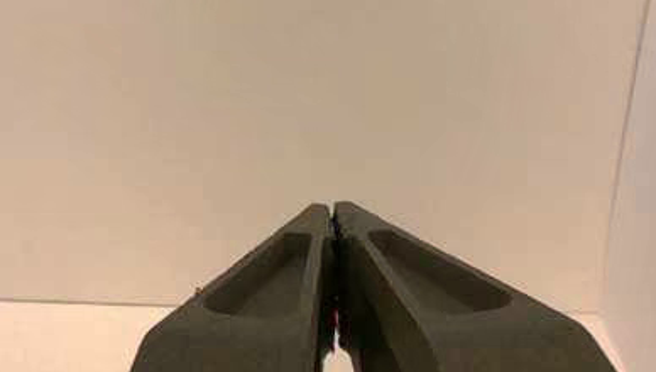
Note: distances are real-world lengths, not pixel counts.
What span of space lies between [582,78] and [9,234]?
0.44 m

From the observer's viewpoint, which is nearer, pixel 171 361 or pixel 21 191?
pixel 171 361

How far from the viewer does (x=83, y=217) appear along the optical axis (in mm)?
544

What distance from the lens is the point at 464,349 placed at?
0.273ft

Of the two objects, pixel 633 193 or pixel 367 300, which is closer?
pixel 367 300

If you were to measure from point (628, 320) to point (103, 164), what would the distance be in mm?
391

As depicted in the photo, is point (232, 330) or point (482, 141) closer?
point (232, 330)

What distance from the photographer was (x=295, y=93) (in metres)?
0.50

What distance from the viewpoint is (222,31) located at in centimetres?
47.2

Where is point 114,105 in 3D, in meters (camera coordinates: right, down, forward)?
(-0.151, -0.057, 0.498)

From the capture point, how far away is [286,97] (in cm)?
49.7

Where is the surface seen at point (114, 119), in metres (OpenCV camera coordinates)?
(-0.153, -0.048, 0.503)

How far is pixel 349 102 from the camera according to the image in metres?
0.50

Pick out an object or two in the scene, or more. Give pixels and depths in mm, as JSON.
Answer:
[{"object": "pale wall", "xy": [122, 4], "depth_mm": 461}]

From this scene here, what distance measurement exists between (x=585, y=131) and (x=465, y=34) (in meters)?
0.12

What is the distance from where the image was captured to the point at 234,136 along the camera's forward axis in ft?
1.68

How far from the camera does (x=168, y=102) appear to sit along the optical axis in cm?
49.7

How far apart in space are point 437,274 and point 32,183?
48.5cm
